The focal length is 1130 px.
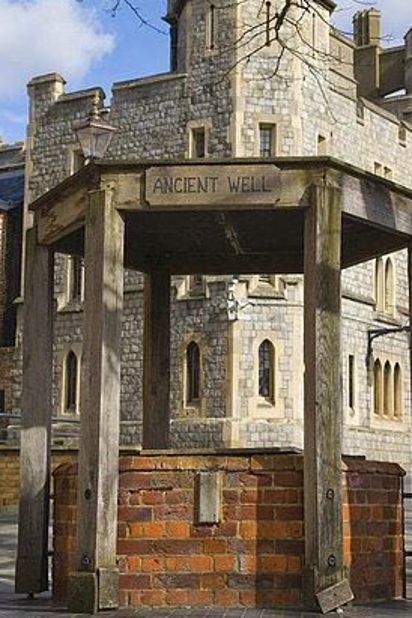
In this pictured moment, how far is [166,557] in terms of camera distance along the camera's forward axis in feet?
19.9

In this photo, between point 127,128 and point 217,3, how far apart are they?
176 inches

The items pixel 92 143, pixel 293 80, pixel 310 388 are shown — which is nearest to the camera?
pixel 310 388

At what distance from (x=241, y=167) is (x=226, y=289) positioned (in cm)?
2147

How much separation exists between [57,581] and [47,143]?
1092 inches

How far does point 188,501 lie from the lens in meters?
6.11

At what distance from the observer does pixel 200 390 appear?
2790 centimetres

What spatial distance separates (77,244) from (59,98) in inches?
1059

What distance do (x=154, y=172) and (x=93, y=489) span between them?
176 centimetres

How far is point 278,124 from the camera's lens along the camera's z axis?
2815cm

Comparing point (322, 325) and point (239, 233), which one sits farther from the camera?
point (239, 233)

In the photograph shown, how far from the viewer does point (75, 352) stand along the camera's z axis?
31645mm

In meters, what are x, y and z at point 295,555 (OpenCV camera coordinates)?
(0.48, 1.31, 6.06)

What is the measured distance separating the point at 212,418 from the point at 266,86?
8423 mm

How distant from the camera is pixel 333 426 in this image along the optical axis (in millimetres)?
5954

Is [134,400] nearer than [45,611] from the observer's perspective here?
No

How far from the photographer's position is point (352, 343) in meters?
30.6

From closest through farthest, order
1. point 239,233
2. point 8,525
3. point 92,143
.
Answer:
point 239,233, point 92,143, point 8,525

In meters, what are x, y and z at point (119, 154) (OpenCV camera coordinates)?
(-2.40, -4.29, 31.40)

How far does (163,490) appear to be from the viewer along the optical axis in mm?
6134

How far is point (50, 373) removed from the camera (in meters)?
7.14

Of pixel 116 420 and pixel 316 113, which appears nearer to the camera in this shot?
pixel 116 420

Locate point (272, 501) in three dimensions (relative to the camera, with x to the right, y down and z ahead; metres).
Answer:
(0.36, 1.03, 6.11)
